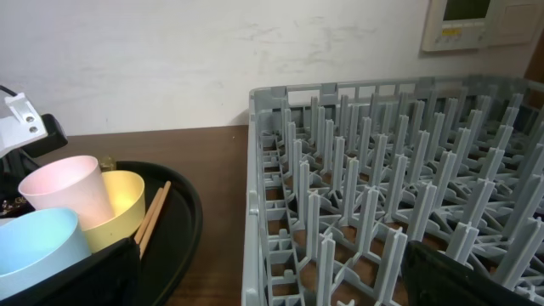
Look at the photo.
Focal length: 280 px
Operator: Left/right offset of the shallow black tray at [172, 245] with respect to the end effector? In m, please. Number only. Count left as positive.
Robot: 0.113
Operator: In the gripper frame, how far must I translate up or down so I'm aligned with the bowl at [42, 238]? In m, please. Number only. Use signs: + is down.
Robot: 0.109
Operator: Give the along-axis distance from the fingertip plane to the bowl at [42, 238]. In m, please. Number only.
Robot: 0.126
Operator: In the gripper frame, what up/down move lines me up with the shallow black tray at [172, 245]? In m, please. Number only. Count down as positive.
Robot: 0.160
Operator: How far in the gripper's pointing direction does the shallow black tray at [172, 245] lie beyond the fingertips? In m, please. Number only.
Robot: 0.173
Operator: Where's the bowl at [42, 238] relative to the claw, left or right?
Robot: left
